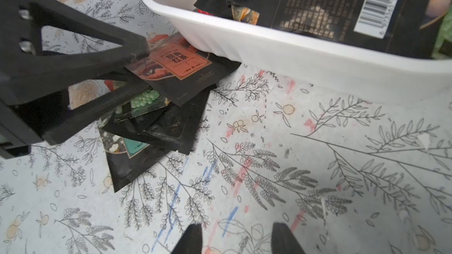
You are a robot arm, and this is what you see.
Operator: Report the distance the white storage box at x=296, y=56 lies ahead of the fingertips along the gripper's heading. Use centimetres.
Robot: Approx. 6.5 centimetres
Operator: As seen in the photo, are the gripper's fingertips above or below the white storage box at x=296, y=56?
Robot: Below
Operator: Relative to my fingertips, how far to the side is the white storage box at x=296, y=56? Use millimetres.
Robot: 35 millimetres to the right
